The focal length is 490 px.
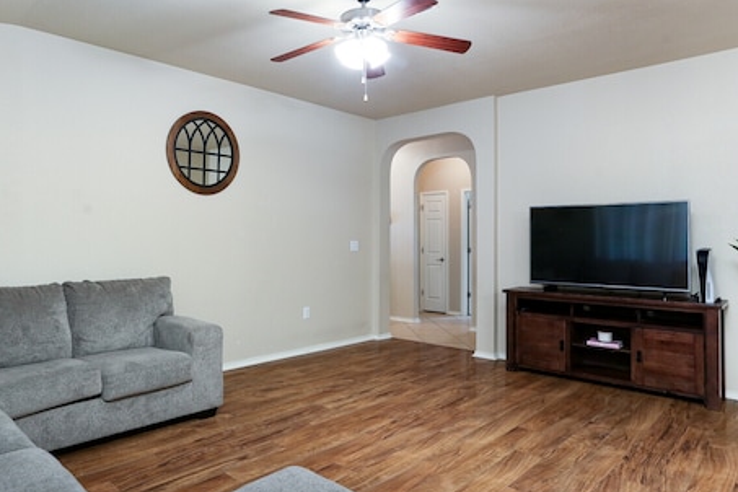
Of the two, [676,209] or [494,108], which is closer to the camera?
[676,209]

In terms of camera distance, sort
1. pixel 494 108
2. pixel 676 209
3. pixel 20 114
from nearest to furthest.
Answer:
pixel 20 114, pixel 676 209, pixel 494 108

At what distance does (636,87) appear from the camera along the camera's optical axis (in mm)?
4222

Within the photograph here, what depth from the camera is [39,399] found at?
2371mm

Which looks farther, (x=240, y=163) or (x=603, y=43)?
(x=240, y=163)

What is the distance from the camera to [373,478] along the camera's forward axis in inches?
96.0

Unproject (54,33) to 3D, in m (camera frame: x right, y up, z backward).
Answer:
(-2.16, 1.46, -3.15)

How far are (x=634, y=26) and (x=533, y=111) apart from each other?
57.6 inches

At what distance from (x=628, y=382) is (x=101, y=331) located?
3798mm

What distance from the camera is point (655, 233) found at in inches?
155

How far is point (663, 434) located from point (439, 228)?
5.22 meters

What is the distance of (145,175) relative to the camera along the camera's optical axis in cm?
374

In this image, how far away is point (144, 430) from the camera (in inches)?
114

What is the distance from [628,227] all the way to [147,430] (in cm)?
377

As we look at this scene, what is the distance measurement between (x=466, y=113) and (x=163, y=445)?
405cm

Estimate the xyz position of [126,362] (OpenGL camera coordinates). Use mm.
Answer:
(-1421, -678, -2752)

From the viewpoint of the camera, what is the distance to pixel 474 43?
347 cm

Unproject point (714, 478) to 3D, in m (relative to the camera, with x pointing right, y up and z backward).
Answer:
(1.64, -1.11, -2.56)

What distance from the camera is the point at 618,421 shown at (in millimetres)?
3320

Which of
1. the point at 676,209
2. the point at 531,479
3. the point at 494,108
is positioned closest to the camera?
the point at 531,479

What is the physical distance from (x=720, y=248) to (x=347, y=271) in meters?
3.28

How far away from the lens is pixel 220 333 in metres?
3.21
